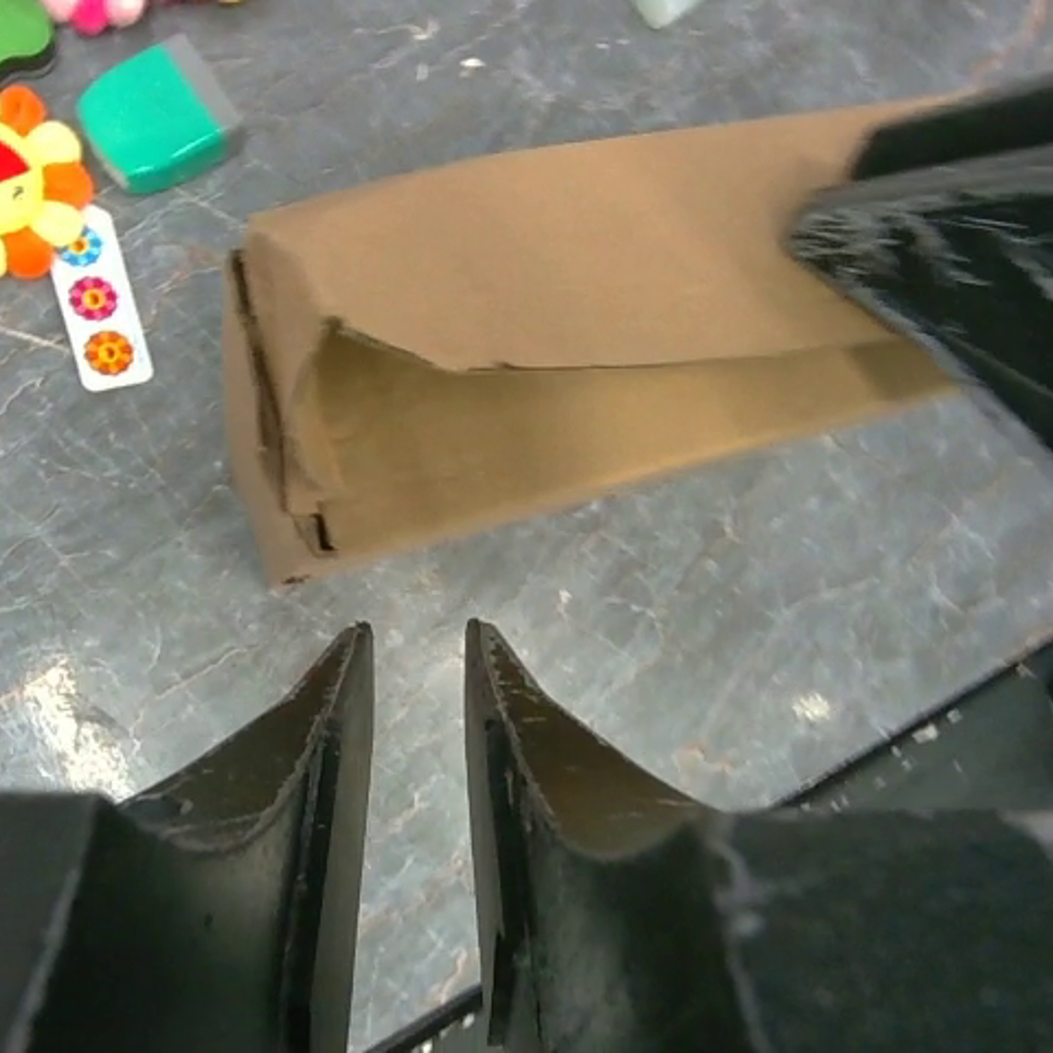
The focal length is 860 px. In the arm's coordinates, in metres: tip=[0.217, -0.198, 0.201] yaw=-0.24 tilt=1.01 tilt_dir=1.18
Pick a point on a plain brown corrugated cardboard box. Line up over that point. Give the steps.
Plain brown corrugated cardboard box: at (470, 345)
Spot straight below the gripper: (311, 634)
Error right in the picture ≈ 0.004 m
Error up in the picture ≈ 0.045 m
Picture right, in the arm's axes = (cos(yaw), sin(yaw)) = (cos(-0.24), sin(-0.24)) = (0.971, -0.238)
Picture up, in the arm's axes = (-sin(yaw), cos(yaw)) = (0.238, 0.971)
Move = error right · picture right + error up · picture up = 0.004 · (0.971, -0.238) + 0.045 · (0.238, 0.971) = (0.015, 0.043) m
Goal = tip + move = (0.217, -0.198) + (0.015, 0.043) = (0.232, -0.155) m
Length of the move = √(0.015² + 0.043²) = 0.046 m
Lined up to begin with (within 0.02 m)? 0.046 ≥ 0.02, so no
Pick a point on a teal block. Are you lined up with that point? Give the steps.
Teal block: at (159, 119)
Spot straight below the gripper: (311, 634)
Error right in the picture ≈ -0.061 m
Error up in the picture ≈ 0.189 m
Picture right, in the arm's axes = (cos(yaw), sin(yaw)) = (cos(-0.24), sin(-0.24)) = (0.971, -0.238)
Picture up, in the arm's axes = (-sin(yaw), cos(yaw)) = (0.238, 0.971)
Move = error right · picture right + error up · picture up = -0.061 · (0.971, -0.238) + 0.189 · (0.238, 0.971) = (-0.014, 0.198) m
Goal = tip + move = (0.217, -0.198) + (-0.014, 0.198) = (0.203, 0.000) m
Length of the move = √((-0.014)² + 0.198²) = 0.198 m
Lined up (within 0.02 m)? 0.198 ≥ 0.02, so no
